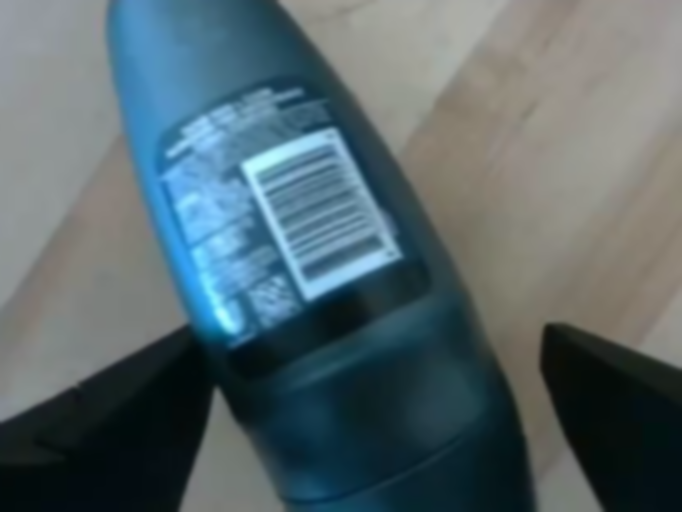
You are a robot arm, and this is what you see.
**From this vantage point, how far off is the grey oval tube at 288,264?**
2.7 inches.

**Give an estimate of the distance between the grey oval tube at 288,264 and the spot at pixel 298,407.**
0.7 inches.

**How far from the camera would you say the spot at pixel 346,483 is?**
2.7 inches.

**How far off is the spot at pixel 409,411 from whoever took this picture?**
2.7 inches.

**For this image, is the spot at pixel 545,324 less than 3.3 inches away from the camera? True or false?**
False.

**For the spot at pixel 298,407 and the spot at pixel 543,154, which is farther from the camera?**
The spot at pixel 543,154.

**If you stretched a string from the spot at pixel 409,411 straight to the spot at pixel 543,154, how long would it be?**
2.6 inches.

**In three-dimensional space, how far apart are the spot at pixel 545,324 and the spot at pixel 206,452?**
2.9 inches.

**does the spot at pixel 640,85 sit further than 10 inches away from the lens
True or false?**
False.

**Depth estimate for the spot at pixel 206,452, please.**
4.3 inches.

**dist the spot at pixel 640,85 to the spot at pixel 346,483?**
3.8 inches.

